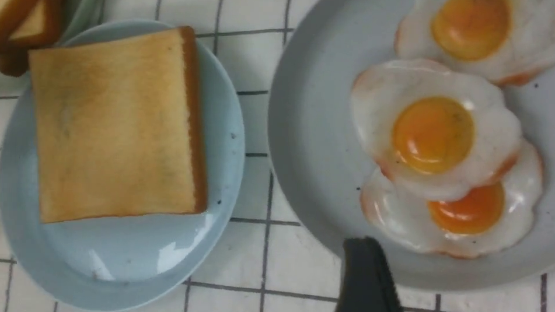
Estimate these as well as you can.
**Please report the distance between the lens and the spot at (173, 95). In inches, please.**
~12.6 in

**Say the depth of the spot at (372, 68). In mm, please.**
~290 mm

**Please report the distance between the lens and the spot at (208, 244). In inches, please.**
~12.5 in

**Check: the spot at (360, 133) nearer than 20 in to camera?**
Yes

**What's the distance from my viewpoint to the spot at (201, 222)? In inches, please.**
~13.0 in

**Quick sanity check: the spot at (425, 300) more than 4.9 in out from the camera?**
Yes

